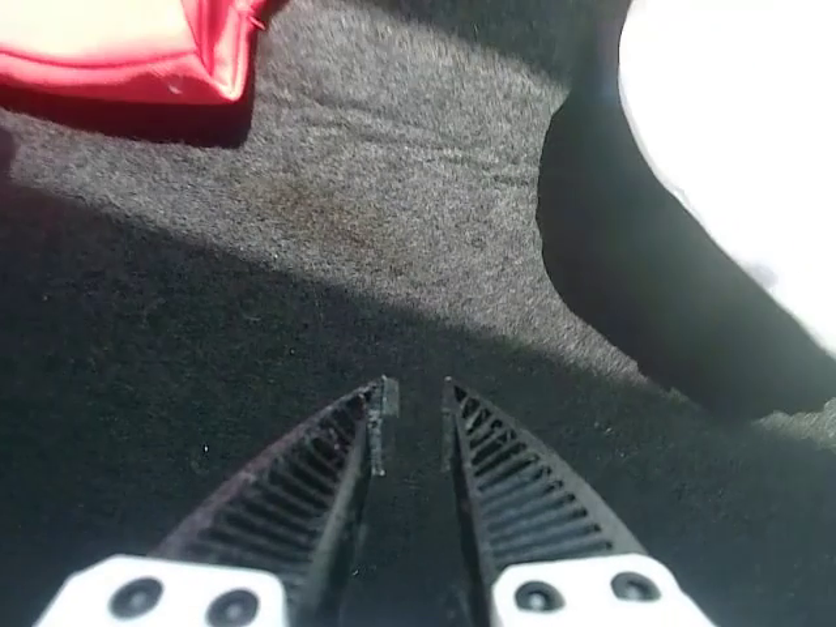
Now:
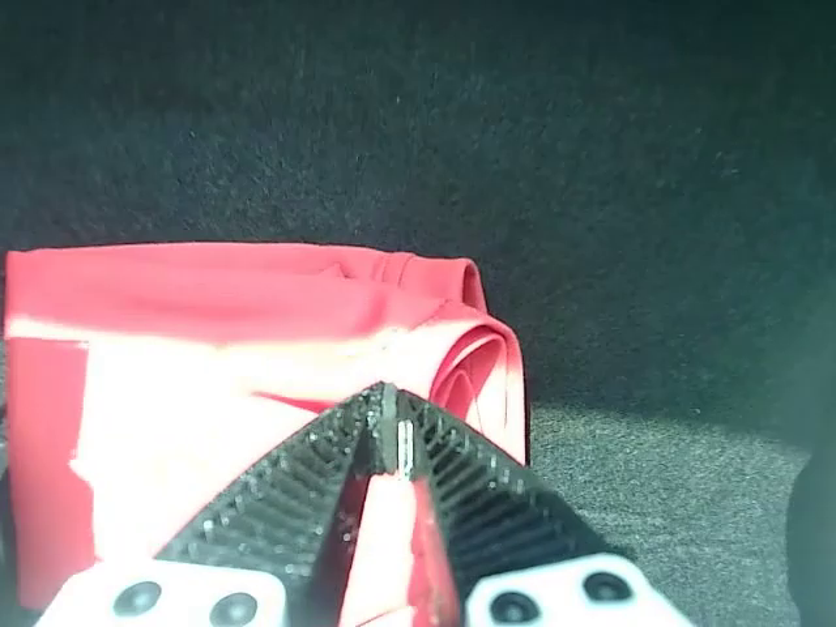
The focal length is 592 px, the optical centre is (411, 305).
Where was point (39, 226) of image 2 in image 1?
out of view
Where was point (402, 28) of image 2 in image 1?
out of view
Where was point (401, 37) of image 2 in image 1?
out of view
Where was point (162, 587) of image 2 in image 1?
on the gripper
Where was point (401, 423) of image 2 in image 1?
moved
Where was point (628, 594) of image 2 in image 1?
on the gripper
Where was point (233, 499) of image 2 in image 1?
on the gripper
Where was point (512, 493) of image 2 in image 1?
on the gripper
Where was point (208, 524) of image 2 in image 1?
on the gripper
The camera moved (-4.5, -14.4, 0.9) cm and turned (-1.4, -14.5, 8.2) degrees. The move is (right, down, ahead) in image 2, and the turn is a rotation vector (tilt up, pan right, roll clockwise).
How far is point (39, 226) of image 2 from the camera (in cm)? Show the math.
Match in image 1: out of view, so can't triangulate
Depth ≈ 23.4 cm
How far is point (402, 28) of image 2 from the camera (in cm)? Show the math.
Match in image 1: out of view, so can't triangulate
Depth ≈ 21.0 cm
